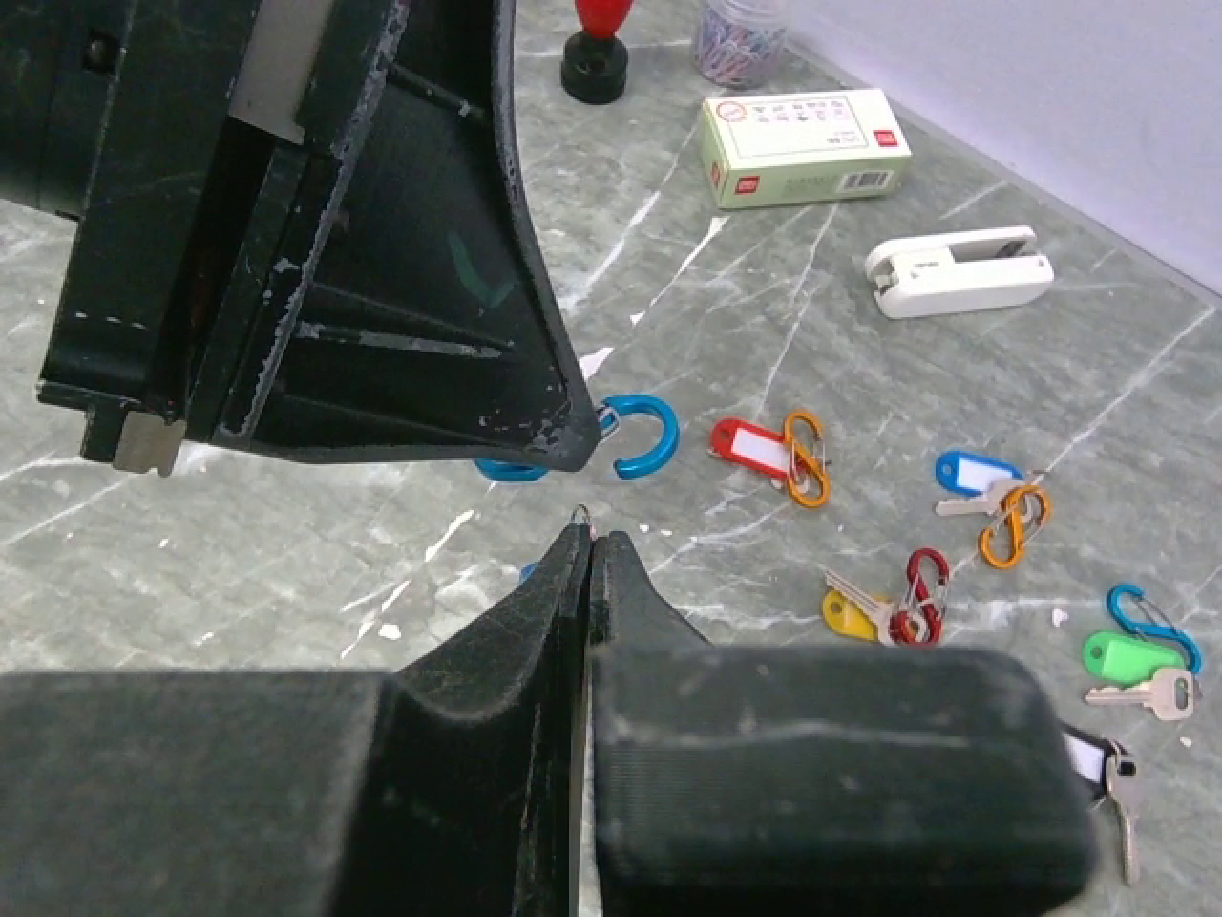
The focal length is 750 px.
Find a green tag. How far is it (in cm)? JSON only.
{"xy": [1127, 660], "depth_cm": 35.3}
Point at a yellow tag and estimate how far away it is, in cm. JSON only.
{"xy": [846, 619], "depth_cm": 34.7}
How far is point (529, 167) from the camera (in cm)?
43.5
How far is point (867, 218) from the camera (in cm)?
45.5
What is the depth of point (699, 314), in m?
0.409
